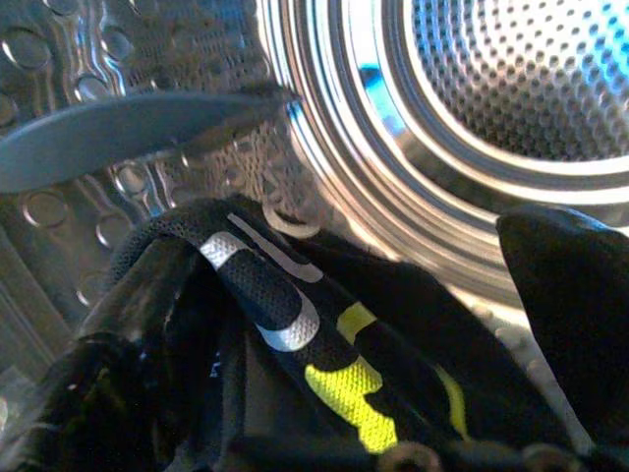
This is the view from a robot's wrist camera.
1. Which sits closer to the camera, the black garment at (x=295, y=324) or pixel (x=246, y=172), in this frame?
the black garment at (x=295, y=324)
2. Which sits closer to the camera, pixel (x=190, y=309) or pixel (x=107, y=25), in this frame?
pixel (x=190, y=309)
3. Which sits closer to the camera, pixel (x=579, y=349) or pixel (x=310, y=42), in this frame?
pixel (x=579, y=349)
